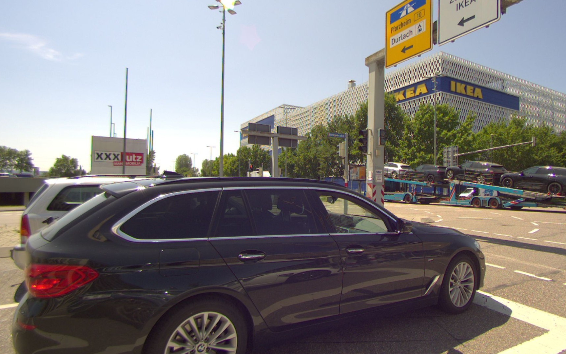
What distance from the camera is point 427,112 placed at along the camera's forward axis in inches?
2119

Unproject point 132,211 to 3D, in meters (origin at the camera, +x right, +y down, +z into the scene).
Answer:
(-1.03, 0.23, 2.25)

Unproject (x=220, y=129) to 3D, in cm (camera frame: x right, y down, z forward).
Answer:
(-447, -329, 2346)

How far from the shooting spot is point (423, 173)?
2836cm

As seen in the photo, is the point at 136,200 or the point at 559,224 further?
the point at 559,224

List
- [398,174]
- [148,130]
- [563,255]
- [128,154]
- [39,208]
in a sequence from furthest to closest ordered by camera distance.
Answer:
1. [148,130]
2. [128,154]
3. [398,174]
4. [563,255]
5. [39,208]

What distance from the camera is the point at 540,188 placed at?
62.4ft

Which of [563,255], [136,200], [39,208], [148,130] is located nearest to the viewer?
[136,200]

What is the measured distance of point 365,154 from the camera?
11378 millimetres

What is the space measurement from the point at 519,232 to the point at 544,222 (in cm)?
385

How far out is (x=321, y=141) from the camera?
247 feet

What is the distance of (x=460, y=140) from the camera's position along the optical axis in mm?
49143

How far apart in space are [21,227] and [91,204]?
2.89 m

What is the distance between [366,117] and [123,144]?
29924 mm

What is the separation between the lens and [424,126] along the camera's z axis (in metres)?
50.4

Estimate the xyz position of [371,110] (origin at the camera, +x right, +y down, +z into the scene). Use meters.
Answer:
(3.12, -2.23, 11.23)

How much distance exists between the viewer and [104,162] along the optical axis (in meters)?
33.5

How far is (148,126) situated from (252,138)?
23.4m

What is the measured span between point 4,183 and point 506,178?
39934mm

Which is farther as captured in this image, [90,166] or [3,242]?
[90,166]

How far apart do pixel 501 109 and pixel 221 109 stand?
80.3 m

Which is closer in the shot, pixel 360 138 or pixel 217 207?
pixel 217 207

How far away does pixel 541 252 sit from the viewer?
649 cm
